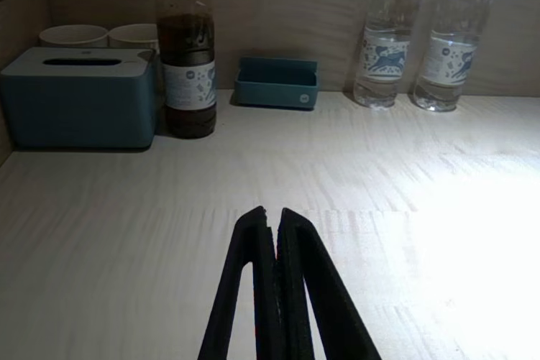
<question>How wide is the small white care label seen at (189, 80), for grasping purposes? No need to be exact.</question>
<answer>About 59 mm.</answer>
